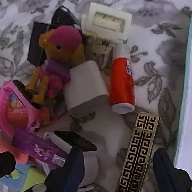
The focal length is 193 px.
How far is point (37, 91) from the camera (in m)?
0.17
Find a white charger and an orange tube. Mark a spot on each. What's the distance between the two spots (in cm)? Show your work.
White charger: at (85, 91), depth ≈ 17.3 cm
Orange tube: at (123, 81), depth ≈ 17.2 cm
Difference in the image plane ≈ 3.5 cm
Depth difference = 17.3 - 17.2 = 0.1 cm
Distance = sqrt(difference in the image plane^2 + depth difference^2) = sqrt(3.5^2 + 0.1^2) = 3.5 cm
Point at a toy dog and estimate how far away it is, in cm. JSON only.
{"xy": [57, 60], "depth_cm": 17.3}
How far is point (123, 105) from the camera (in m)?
0.17
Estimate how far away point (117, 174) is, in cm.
16.5
